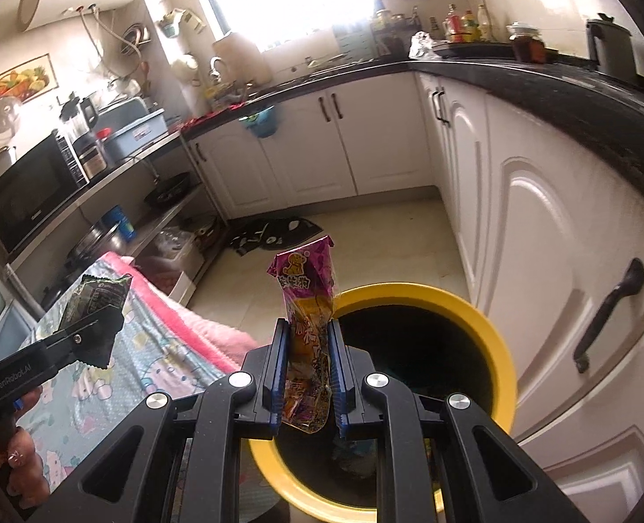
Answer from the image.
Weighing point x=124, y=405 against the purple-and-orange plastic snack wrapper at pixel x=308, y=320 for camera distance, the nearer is the purple-and-orange plastic snack wrapper at pixel x=308, y=320.
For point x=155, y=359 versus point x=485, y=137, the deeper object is point x=485, y=137.
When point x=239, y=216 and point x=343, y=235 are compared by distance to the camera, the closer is point x=343, y=235.
